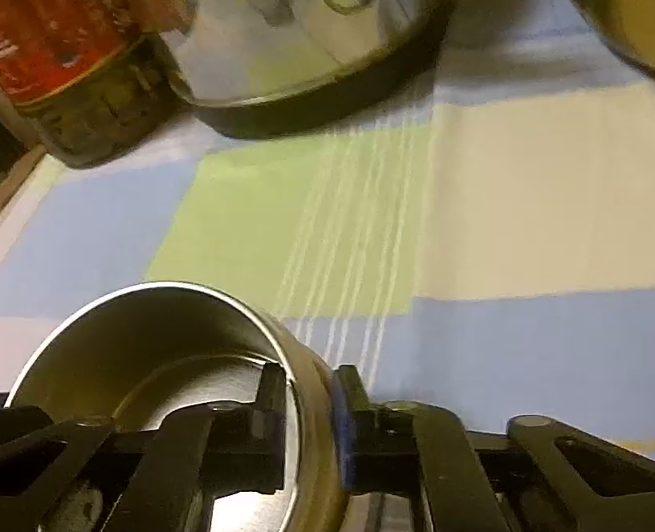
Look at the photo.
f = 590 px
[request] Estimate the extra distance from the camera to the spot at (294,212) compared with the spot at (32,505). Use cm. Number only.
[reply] 29.3
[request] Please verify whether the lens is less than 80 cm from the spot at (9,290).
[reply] yes
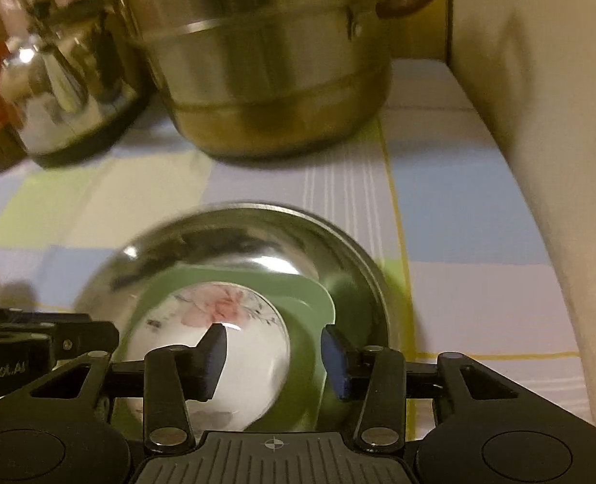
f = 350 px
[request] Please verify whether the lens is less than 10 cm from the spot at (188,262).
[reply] no
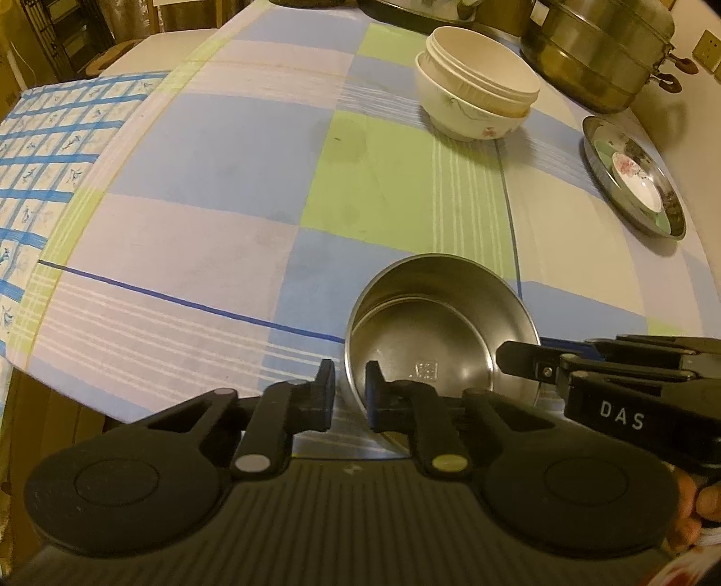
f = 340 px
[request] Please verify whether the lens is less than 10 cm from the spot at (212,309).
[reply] no
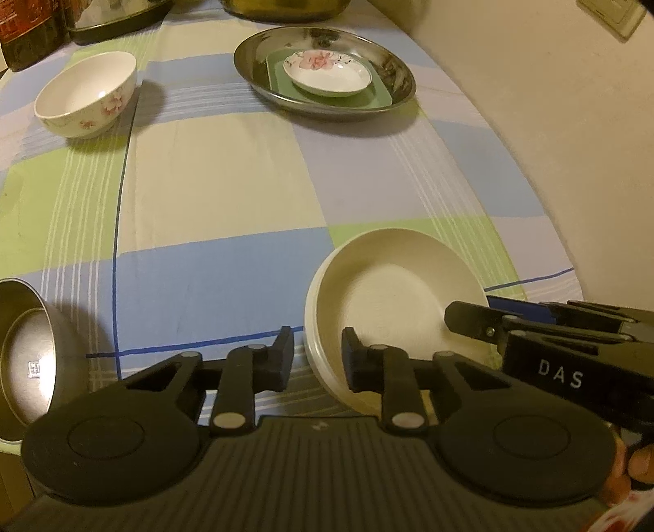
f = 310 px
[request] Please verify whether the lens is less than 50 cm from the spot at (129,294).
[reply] yes
